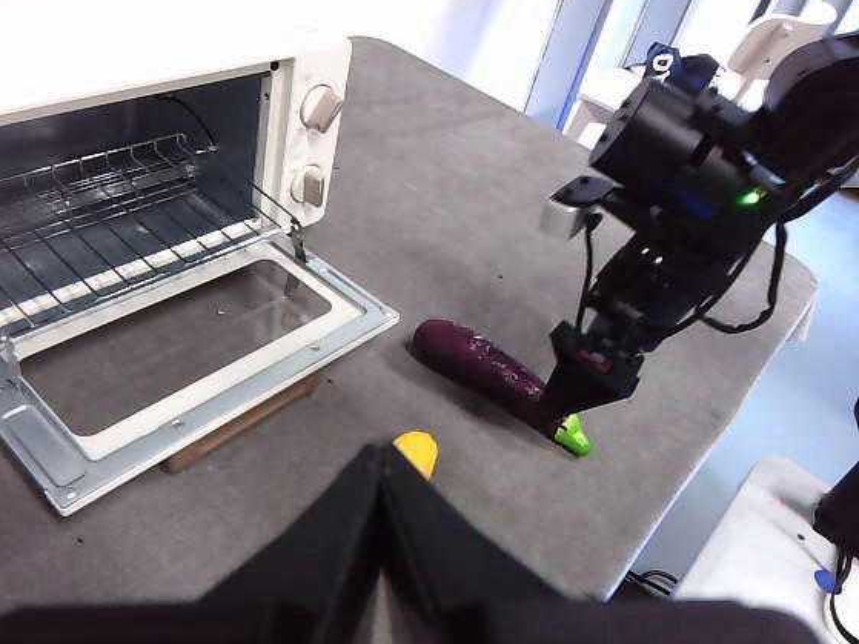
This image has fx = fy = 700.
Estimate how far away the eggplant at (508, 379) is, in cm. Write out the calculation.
Real size ~ 3.8 cm
Edges: (495, 403), (518, 363)
Size in pixels = sqrt((518 - 495)**2 + (403 - 363)**2) = 46 px
Distance from the camera = focal length * real size / size in pixels = 700 * 3.8 / 46 = 57.8 cm
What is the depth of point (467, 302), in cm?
68.0
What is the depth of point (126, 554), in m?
0.429
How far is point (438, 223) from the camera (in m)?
0.775
